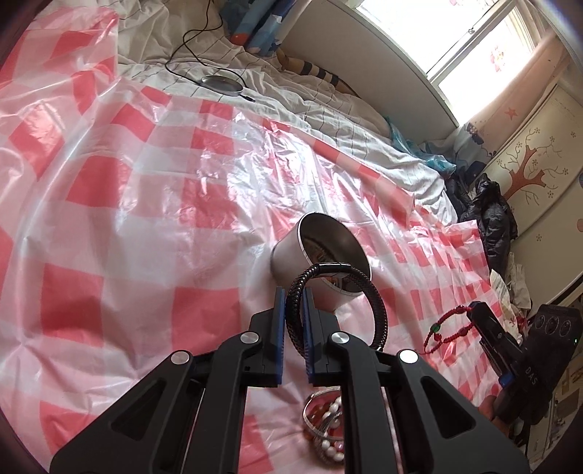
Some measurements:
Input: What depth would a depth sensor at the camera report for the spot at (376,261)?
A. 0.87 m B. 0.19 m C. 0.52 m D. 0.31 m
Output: D.
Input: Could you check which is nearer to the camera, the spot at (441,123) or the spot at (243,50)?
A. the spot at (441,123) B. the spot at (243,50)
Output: B.
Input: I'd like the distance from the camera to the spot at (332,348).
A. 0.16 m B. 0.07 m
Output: B.
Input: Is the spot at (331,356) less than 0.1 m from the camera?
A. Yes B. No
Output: A.
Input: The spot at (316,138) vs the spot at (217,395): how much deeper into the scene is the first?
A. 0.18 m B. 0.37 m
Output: B.
